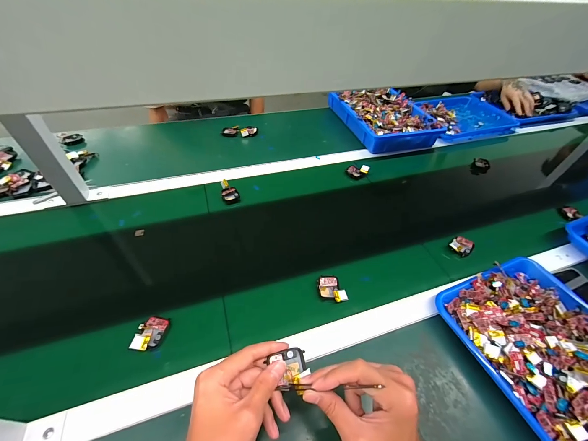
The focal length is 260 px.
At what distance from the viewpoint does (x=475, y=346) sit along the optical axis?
0.378m

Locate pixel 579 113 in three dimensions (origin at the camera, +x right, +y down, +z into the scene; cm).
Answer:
(110.5, -41.5, 100.6)

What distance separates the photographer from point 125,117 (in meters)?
1.371

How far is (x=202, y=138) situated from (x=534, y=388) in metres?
0.873

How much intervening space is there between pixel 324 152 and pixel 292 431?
639mm

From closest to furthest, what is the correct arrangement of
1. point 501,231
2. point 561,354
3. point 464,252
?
point 561,354, point 464,252, point 501,231

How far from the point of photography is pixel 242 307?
42.0 cm

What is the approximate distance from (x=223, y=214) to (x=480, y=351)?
1.715 ft

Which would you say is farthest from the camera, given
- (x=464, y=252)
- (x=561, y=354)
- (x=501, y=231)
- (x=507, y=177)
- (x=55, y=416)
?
(x=507, y=177)

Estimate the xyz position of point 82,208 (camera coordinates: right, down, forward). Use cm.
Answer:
(-46.5, -2.5, 57.2)

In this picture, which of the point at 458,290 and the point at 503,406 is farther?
the point at 458,290

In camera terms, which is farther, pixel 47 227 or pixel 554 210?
pixel 554 210

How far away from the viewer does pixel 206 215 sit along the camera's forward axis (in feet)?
1.887

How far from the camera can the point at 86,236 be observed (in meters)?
0.588

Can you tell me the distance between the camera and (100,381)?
0.344m

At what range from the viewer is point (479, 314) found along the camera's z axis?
1.330 feet

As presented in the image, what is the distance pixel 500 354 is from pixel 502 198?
1.505 meters

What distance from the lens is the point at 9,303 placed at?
1.573 feet

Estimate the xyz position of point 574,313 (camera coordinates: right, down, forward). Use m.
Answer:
(0.449, 0.149, 0.415)

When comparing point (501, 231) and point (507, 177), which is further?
point (507, 177)

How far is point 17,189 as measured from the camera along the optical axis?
1.841ft

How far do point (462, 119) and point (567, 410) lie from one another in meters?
0.938

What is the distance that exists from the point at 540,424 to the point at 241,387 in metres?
0.370
